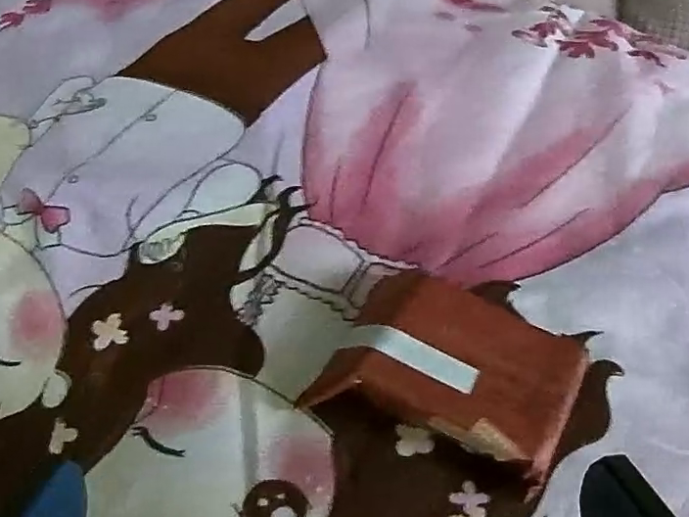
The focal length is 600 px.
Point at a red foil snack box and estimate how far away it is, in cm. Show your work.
Position in the image: (437, 357)
Opposite edges: (353, 335), (568, 416)
Size in pixels = √((568 - 353)² + (416 - 335)²) = 230 px
Real size ≈ 6.9 cm
Depth = focal length × real size / size in pixels = 600 × 6.9 / 230 = 18.0 cm
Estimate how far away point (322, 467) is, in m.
0.18
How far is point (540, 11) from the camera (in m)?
0.29
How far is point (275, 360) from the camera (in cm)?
19.7
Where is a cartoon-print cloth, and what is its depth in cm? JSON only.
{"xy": [122, 203], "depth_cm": 22.2}
